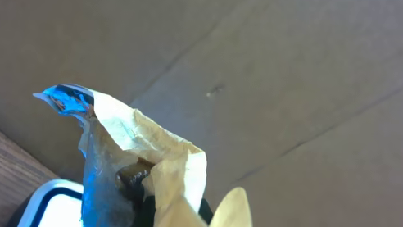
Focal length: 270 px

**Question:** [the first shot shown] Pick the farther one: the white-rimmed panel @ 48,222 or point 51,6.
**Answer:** Point 51,6

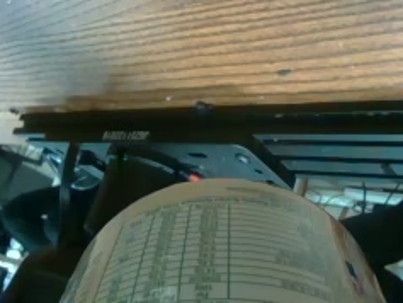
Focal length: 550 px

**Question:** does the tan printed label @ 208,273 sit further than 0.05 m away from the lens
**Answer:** Yes

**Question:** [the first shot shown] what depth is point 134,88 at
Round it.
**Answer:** About 0.27 m

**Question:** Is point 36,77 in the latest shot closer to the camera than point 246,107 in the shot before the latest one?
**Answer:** No

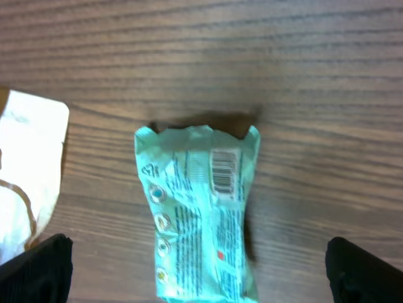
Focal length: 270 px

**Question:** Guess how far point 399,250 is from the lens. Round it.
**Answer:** About 0.18 m

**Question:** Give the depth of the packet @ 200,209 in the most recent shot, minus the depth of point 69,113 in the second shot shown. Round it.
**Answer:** -0.28 m

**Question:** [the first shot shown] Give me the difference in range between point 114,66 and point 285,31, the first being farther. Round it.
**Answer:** About 0.04 m

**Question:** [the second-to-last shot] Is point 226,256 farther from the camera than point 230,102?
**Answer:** No

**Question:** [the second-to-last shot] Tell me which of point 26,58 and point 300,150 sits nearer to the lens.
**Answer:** Point 300,150

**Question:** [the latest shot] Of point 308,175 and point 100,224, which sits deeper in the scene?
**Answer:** Point 100,224

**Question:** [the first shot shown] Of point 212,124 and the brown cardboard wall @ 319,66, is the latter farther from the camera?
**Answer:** No

